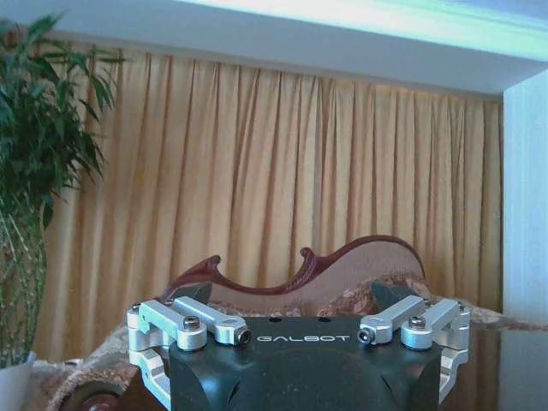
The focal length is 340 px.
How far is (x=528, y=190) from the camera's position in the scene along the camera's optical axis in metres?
2.285

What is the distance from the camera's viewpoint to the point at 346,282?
2016mm

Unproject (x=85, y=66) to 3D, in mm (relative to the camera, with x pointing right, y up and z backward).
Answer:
(-1090, 824, -1923)

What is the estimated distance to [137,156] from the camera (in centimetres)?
244.0

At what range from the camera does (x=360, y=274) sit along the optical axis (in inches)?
80.11

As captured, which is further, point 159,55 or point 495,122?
point 495,122

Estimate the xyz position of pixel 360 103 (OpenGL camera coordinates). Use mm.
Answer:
(706, 888, -2803)

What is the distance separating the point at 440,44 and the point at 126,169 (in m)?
2.225

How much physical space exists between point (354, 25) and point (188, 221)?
5.511 feet

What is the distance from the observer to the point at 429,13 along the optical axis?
1998mm

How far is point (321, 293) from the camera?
2007 millimetres

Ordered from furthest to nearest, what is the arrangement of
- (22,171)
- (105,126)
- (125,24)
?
(105,126)
(125,24)
(22,171)

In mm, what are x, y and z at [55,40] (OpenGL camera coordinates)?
(-1519, 1170, -2314)

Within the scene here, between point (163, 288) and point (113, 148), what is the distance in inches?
41.98

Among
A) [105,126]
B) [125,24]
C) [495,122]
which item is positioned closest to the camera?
[125,24]

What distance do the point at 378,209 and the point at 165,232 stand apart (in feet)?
5.497

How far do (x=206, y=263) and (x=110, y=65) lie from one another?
64.69 inches

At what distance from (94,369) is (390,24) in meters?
2.198

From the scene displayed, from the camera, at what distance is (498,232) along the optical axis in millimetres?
2915

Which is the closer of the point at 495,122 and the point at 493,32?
the point at 493,32

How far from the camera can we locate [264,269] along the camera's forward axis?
8.390 ft

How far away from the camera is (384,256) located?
6.897ft

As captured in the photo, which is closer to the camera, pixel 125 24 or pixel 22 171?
pixel 22 171
